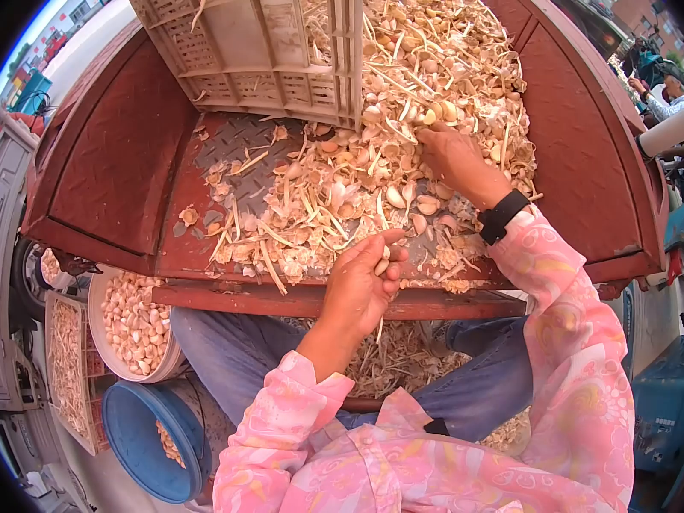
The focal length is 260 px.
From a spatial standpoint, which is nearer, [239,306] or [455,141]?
[455,141]

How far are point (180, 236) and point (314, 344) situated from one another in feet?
0.873

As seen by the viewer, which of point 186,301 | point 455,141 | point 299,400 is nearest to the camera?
point 299,400

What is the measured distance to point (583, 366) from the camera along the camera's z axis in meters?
0.140

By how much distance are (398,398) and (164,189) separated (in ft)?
1.658

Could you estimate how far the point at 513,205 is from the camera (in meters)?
0.237

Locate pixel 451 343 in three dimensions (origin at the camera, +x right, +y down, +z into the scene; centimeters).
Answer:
(26.7, 21.2, 58.0)

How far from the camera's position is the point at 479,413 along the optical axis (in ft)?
0.950

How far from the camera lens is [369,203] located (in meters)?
0.350

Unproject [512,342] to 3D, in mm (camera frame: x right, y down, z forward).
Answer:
(251, 126, 313)

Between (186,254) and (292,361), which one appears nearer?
(292,361)

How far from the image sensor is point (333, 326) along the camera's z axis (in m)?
0.240

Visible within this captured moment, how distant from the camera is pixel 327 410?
0.244m

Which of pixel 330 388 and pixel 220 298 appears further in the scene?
pixel 220 298

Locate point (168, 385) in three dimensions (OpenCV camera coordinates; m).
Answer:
(-0.406, 0.292, 0.456)

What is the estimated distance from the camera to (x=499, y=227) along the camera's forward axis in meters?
0.254

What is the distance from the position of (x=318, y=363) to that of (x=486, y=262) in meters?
0.275

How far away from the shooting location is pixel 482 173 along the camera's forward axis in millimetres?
262

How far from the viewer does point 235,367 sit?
0.357m

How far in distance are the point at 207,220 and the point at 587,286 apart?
18.98 inches

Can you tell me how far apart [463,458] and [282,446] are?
18.2 cm

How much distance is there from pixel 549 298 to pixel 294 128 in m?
0.426

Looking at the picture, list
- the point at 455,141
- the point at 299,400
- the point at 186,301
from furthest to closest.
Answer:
the point at 186,301, the point at 455,141, the point at 299,400
